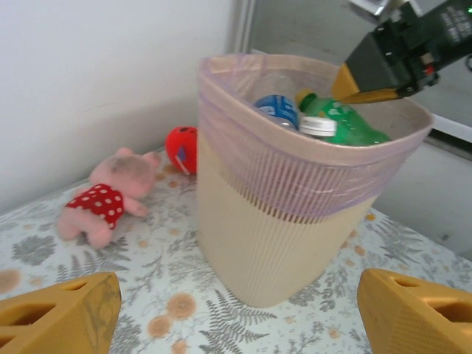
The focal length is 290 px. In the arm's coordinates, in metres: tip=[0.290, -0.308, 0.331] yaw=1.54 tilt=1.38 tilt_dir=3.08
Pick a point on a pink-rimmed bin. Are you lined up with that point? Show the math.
Pink-rimmed bin: pixel (258, 244)
Spot straight below the gripper: below the image
Gap right in the image ≈ 0.052 m
Gap up in the image ≈ 0.172 m
Image right, in the arm's axes = (cos(yaw), sin(yaw)) = (cos(1.54), sin(1.54)) = (0.031, 1.000)
Image up, in the arm's axes = (-sin(yaw), cos(yaw)) = (-1.000, 0.031)
Move = gap right × image right + gap up × image up = 0.052 × (0.031, 1.000) + 0.172 × (-1.000, 0.031) = (-0.170, 0.057) m
Target = tip + move = (0.290, -0.308) + (-0.170, 0.057) = (0.120, -0.251) m
Distance to move = √((-0.170)² + 0.057²) = 0.179 m
Lined up (within 0.02 m)? 0.179 ≥ 0.02, so no
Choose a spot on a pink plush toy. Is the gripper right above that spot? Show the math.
Pink plush toy: pixel (104, 203)
Spot straight below the gripper: below the image
Gap right in the image ≈ -0.178 m
Gap up in the image ≈ 0.295 m
Image right, in the arm's axes = (cos(yaw), sin(yaw)) = (cos(1.54), sin(1.54)) = (0.031, 1.000)
Image up, in the arm's axes = (-sin(yaw), cos(yaw)) = (-1.000, 0.031)
Move = gap right × image right + gap up × image up = -0.178 × (0.031, 1.000) + 0.295 × (-1.000, 0.031) = (-0.301, -0.169) m
Target = tip + move = (0.290, -0.308) + (-0.301, -0.169) = (-0.011, -0.477) m
Distance to move = √((-0.301)² + (-0.169)²) = 0.345 m
Lined up (within 0.02 m)? 0.345 ≥ 0.02, so no
